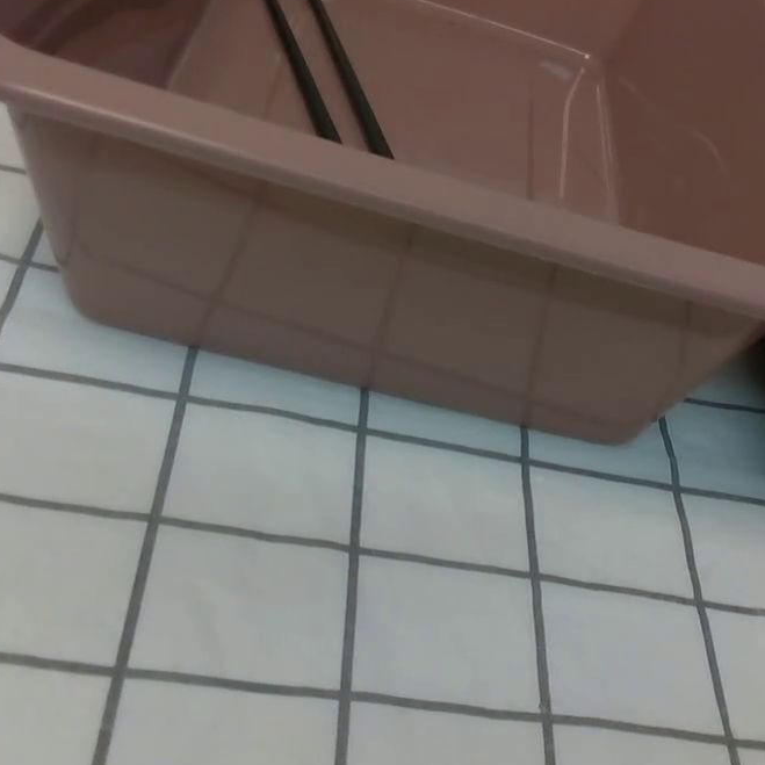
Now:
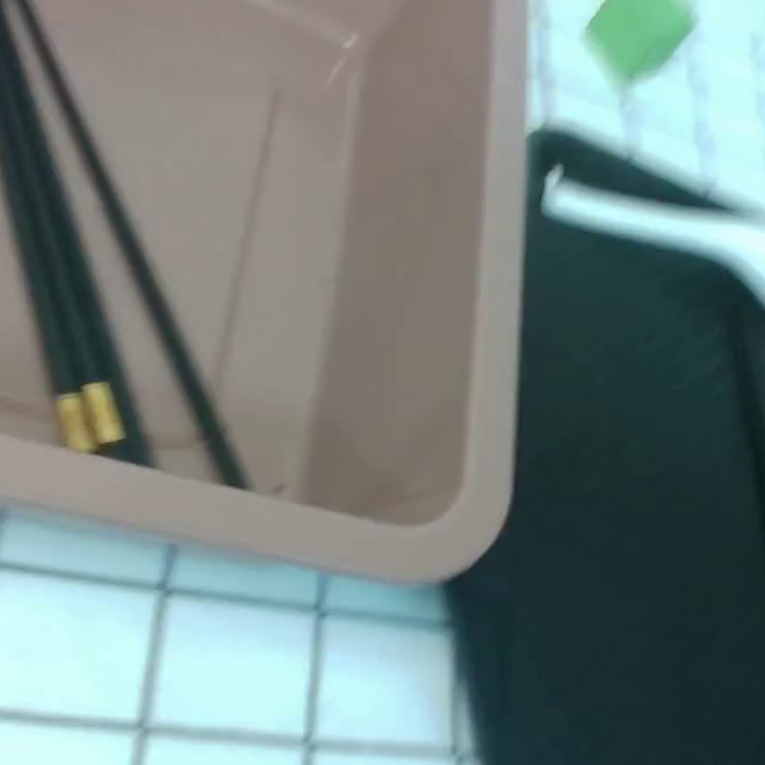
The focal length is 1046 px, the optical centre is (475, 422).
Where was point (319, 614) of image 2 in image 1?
[677, 491]
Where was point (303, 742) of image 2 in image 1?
[694, 600]
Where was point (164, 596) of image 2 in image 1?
[526, 467]
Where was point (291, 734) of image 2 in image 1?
[682, 594]
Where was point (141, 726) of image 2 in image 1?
[532, 575]
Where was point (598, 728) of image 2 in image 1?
out of view
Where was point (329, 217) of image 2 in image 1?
[600, 181]
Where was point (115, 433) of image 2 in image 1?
hidden
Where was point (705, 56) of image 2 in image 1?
out of view
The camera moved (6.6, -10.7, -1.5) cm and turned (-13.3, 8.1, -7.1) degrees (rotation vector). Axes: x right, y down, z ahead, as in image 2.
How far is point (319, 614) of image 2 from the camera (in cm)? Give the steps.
Same point in image 1: (677, 491)
Lens distortion: small
Without the rotation = (677, 491) rotated by (13.3, -8.1, 7.1) degrees = (533, 263)
Shift in y = 263 - 614 = -351 px
Pixels from centre = 263 - 422 = -159 px
Depth = (focal length * move down - pixels from centre * move ahead) / shift = (1046 * (-10.7) - (-159) * (-1.5)) / (-351) = (-11192.2 - 238.5) / (-351) = -11430.7 / (-351) = 32.6 cm
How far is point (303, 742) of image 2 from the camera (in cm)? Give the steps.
Same point in image 1: (694, 600)
Lens distortion: small
Without the rotation = (694, 600) rotated by (13.3, -8.1, 7.1) degrees = (533, 370)
Shift in y = 370 - 742 = -372 px
Pixels from centre = 370 - 422 = -52 px
Depth = (focal length * move down - pixels from centre * move ahead) / shift = (1046 * (-10.7) - (-52) * (-1.5)) / (-372) = (-11192.2 - 78) / (-372) = -11270.2 / (-372) = 30.3 cm
